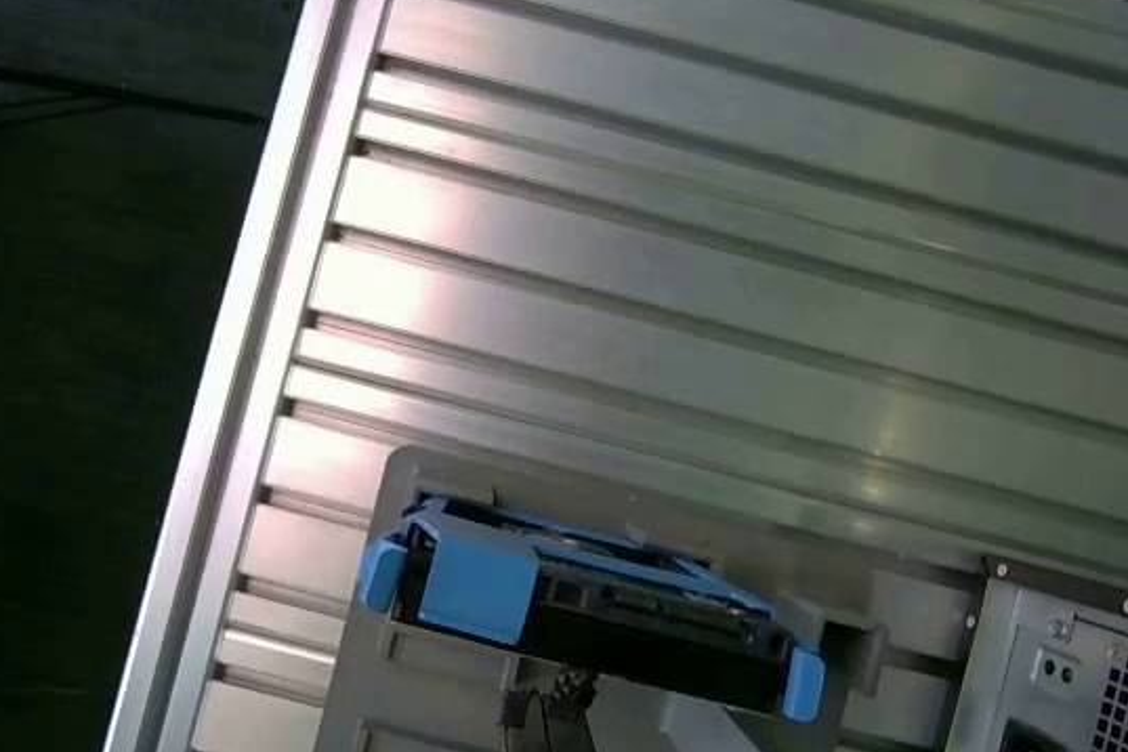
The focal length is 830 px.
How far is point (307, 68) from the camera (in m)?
0.367
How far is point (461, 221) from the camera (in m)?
0.369
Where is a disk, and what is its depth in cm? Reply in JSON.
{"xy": [597, 610], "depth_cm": 21.0}
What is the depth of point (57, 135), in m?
1.186
